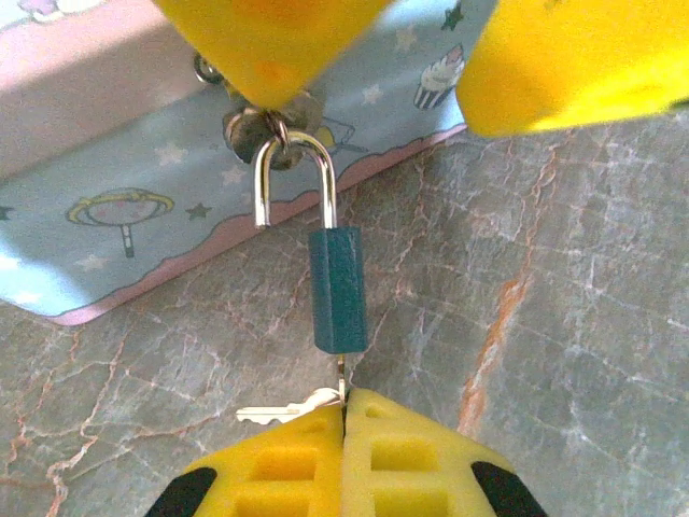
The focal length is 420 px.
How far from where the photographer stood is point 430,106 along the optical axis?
0.12 meters

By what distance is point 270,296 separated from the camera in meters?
0.13

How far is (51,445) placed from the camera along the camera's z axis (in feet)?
0.37

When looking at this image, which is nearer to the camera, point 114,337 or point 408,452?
point 408,452

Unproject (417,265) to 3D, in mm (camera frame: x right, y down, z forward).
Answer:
(23, 2, 126)

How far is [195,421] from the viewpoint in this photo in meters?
0.11

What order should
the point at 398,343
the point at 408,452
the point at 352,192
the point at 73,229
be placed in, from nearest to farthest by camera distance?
the point at 408,452 < the point at 73,229 < the point at 398,343 < the point at 352,192

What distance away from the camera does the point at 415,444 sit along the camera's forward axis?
69 mm

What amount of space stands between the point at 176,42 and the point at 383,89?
0.173 feet

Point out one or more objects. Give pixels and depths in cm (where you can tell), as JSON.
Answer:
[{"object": "grey marbled table", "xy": [560, 323], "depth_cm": 11.4}, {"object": "padlock", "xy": [337, 288], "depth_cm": 8.9}, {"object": "pastel tin", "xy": [96, 205], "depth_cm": 9.3}, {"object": "key", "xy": [341, 385]}]

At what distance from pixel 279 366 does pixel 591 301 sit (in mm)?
88

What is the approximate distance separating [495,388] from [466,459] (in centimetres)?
4.9

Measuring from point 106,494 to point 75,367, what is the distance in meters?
0.04

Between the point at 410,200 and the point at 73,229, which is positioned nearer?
the point at 73,229

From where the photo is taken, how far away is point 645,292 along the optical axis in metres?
0.12

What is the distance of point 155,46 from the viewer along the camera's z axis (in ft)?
0.23

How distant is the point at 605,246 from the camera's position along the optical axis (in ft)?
0.40

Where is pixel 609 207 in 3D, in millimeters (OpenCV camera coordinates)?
(82, -16, 127)
